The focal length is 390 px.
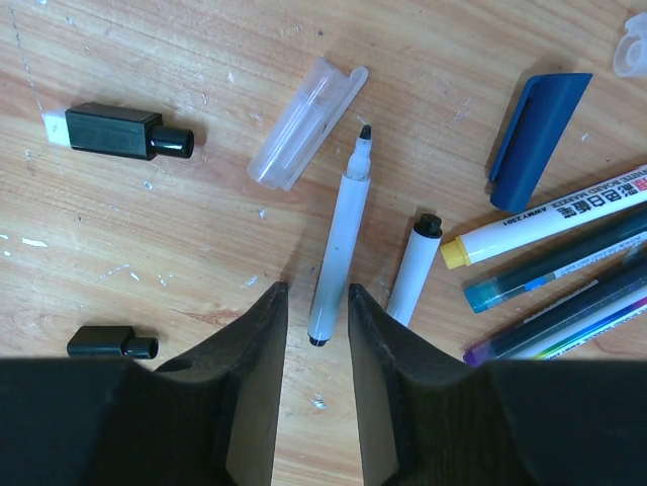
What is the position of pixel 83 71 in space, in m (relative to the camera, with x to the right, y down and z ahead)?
(-0.070, -0.050, 0.115)

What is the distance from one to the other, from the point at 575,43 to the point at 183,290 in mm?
152

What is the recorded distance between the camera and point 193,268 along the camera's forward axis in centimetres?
14.9

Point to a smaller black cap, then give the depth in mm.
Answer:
[109,345], 157 mm

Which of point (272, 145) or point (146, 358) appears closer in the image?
point (272, 145)

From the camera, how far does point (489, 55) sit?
0.360ft

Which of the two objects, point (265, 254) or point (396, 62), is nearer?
point (396, 62)

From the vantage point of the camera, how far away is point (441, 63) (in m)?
0.111

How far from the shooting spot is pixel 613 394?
32 millimetres

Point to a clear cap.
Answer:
[304,124]

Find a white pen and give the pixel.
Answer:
[336, 238]

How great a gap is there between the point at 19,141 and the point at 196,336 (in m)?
0.095

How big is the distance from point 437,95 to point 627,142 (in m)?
0.062

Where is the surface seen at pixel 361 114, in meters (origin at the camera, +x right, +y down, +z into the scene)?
(0.012, -0.038, 0.119)

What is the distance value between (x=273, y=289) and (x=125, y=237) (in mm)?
58

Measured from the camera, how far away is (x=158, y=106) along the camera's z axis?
0.392 feet

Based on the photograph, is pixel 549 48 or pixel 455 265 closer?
pixel 549 48

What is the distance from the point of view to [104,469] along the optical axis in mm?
32

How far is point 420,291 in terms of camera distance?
14.2cm

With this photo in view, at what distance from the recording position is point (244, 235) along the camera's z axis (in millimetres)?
141
